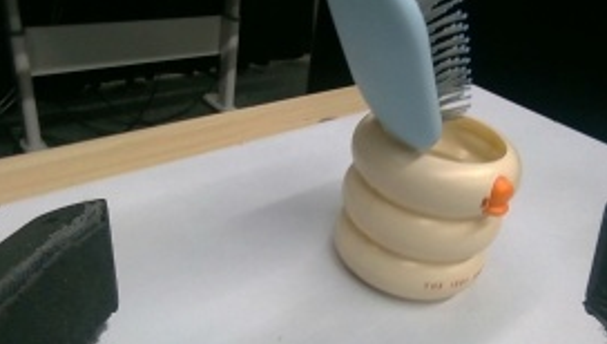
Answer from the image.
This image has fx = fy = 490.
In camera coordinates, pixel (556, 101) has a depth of 128.8 cm.
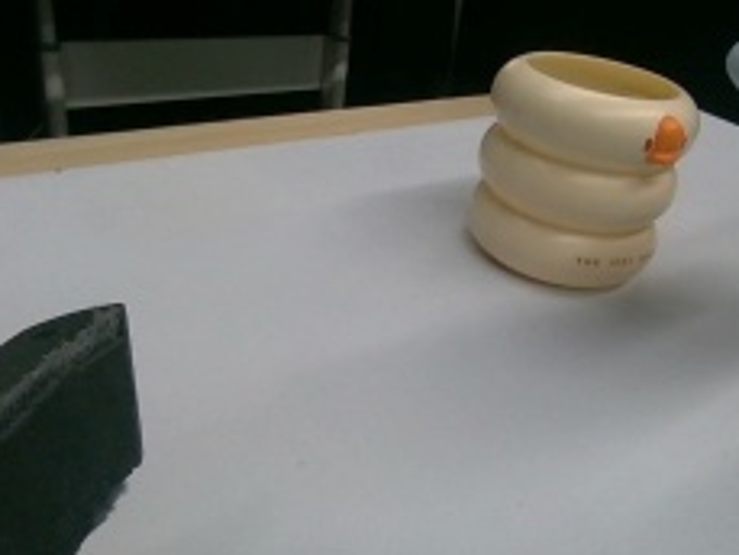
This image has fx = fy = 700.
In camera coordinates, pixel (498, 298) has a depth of 34.3 cm.
